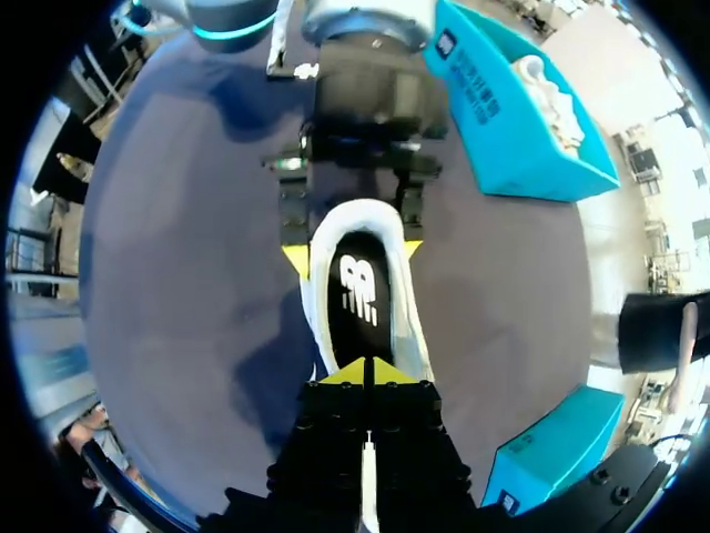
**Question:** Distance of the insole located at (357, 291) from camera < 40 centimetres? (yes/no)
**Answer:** Yes

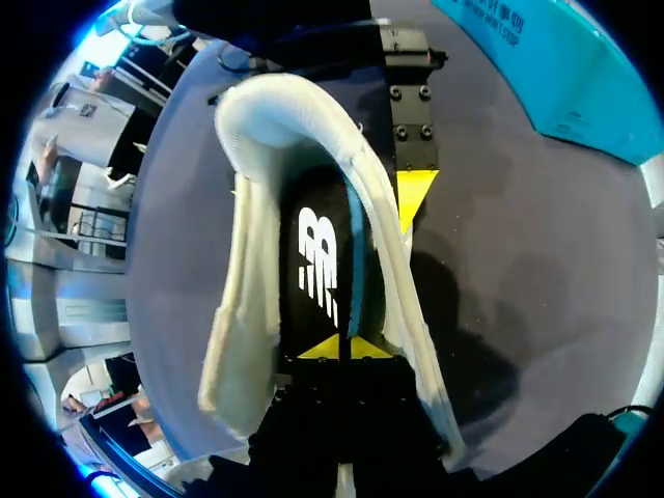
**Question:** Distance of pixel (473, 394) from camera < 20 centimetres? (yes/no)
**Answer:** Yes

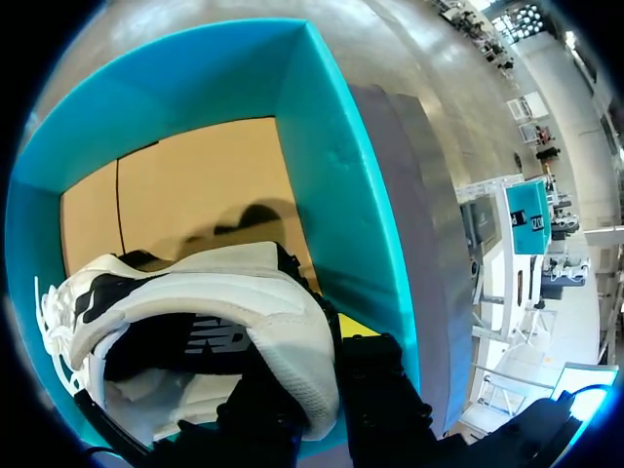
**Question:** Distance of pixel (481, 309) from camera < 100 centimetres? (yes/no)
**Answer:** No

